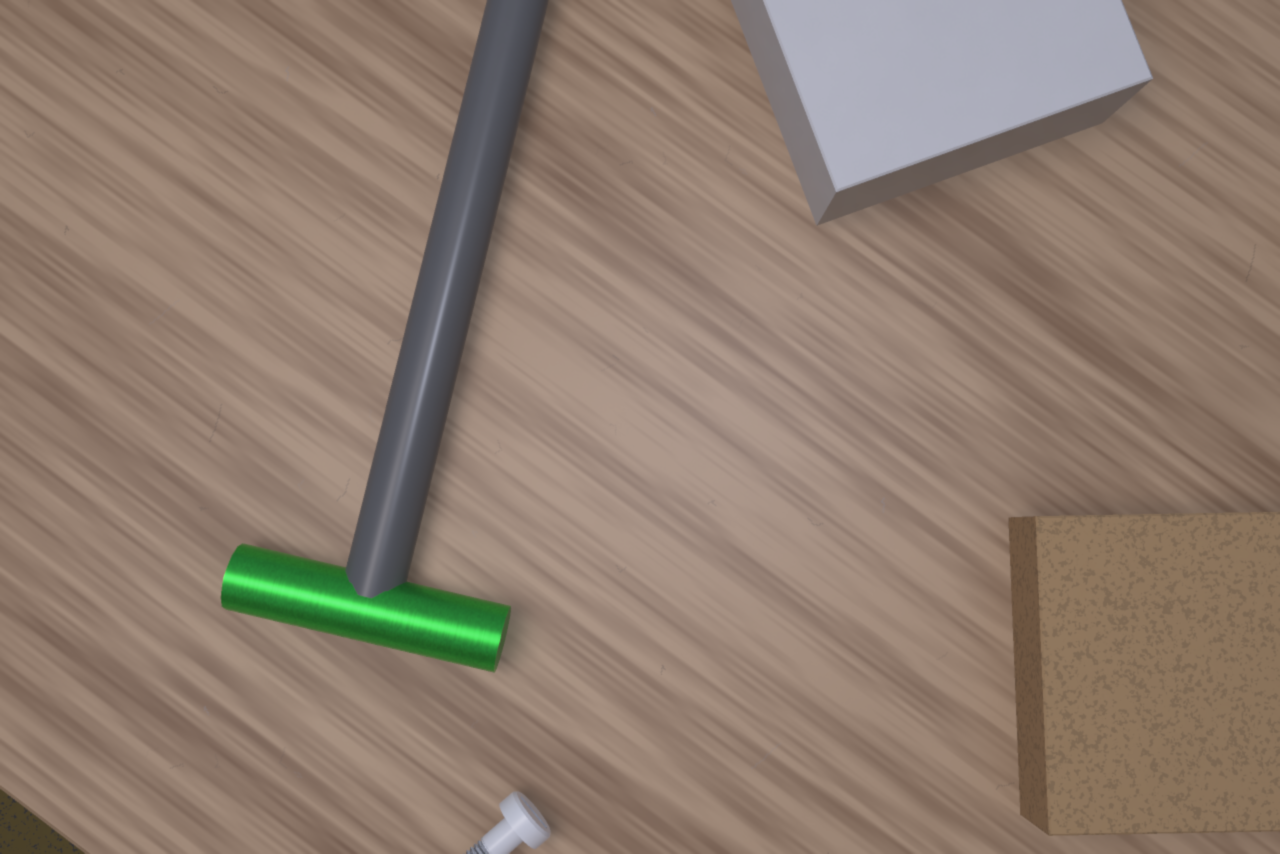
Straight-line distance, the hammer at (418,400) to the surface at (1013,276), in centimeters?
25.0
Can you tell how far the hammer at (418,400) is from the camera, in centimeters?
52.4
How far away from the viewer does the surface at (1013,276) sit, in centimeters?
55.5
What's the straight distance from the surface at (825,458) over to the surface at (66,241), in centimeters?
32.8
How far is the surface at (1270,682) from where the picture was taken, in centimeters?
50.3
